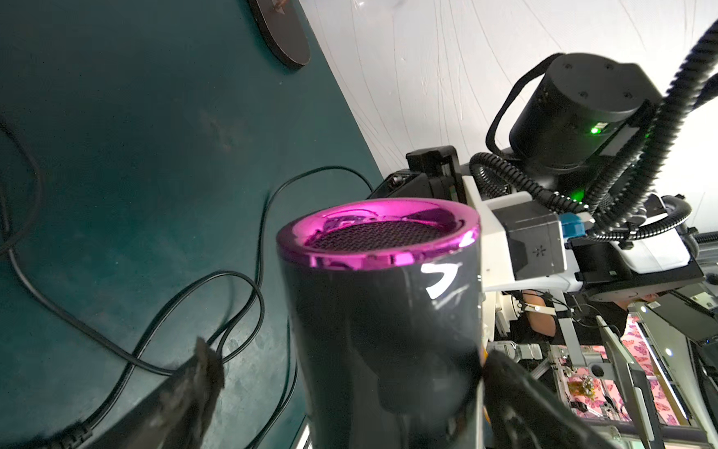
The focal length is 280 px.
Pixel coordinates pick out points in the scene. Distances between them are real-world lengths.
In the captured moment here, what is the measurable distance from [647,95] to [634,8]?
52.1 centimetres

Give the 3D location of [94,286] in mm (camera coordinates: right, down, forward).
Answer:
(-225, 49, 229)

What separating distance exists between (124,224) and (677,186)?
0.959m

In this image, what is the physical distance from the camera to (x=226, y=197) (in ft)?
1.148

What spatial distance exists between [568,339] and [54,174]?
1.039 meters

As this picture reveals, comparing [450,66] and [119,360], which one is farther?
[450,66]

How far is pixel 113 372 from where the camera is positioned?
0.229 m

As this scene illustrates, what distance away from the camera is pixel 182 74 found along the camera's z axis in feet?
1.100

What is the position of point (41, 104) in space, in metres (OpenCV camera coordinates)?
(-0.274, -0.097, 0.223)

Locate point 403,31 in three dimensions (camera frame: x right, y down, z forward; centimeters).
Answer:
(10.3, -42.4, 62.8)

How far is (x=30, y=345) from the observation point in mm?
195

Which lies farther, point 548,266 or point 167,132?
point 167,132

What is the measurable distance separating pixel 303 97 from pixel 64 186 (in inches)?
15.75

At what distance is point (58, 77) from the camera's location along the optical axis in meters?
0.235

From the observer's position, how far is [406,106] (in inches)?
27.70

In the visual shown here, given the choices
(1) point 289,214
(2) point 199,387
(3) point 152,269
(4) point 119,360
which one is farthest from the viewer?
(1) point 289,214

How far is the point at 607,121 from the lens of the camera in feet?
0.589

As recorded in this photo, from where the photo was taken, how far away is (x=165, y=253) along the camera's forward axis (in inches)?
10.95

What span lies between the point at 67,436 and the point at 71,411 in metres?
0.014

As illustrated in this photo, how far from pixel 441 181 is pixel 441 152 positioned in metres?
0.026

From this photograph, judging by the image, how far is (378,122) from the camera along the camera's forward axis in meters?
0.751

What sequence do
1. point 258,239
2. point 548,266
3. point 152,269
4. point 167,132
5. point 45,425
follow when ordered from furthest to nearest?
1. point 258,239
2. point 167,132
3. point 152,269
4. point 45,425
5. point 548,266

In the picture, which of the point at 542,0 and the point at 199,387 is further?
the point at 542,0
